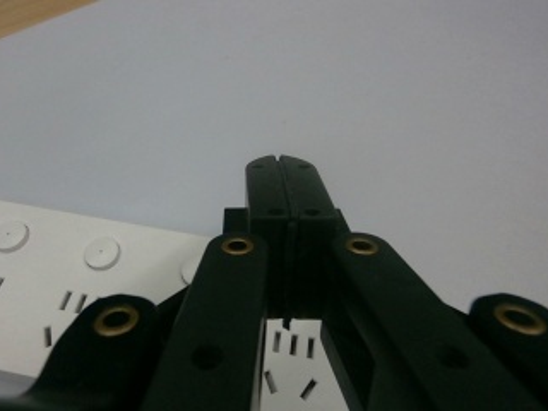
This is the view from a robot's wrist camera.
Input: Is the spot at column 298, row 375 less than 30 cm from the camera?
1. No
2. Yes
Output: 2
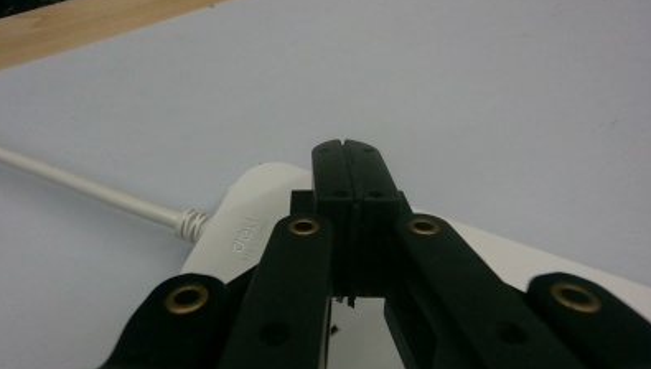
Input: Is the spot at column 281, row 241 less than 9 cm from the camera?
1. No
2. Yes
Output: 2
